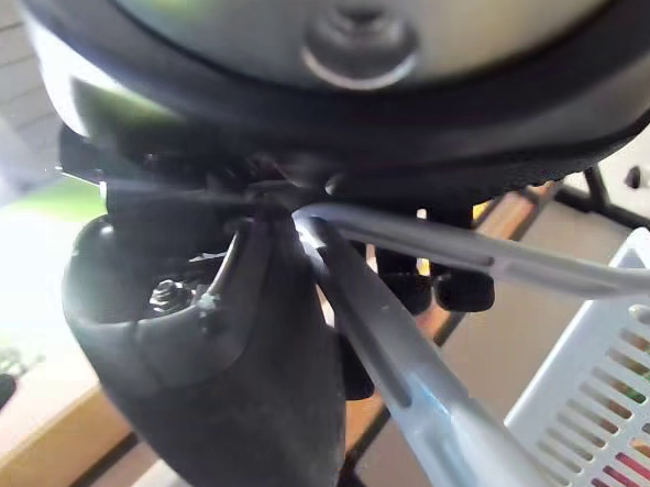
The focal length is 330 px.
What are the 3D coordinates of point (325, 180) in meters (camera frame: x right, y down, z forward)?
(0.000, -0.012, 0.066)

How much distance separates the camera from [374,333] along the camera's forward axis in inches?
2.72

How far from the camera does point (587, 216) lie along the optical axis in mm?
799

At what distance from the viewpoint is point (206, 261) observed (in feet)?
0.209

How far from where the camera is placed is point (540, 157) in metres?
0.065

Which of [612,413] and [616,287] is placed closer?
[616,287]

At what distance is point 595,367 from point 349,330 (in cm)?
22.7

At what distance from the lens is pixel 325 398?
0.261 feet

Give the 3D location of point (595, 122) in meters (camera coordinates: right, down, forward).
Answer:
(0.049, -0.022, 0.059)

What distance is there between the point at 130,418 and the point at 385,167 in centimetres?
6.1

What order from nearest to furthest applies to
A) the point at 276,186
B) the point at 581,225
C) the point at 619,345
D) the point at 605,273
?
the point at 276,186 < the point at 605,273 < the point at 619,345 < the point at 581,225

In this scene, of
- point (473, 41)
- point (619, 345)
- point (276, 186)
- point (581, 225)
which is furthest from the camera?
point (581, 225)

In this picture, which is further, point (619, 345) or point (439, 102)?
point (619, 345)

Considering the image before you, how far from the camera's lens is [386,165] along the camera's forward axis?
62mm

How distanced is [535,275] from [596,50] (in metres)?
0.061

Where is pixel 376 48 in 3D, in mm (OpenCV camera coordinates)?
(7, -28, 48)

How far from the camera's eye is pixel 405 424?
0.196 ft

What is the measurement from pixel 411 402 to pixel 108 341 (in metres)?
0.050

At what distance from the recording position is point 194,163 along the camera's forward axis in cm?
6.0

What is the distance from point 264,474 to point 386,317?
4.2 cm

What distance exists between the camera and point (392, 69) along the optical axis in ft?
0.166

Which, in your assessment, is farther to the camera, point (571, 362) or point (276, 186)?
point (571, 362)

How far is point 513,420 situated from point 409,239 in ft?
0.729
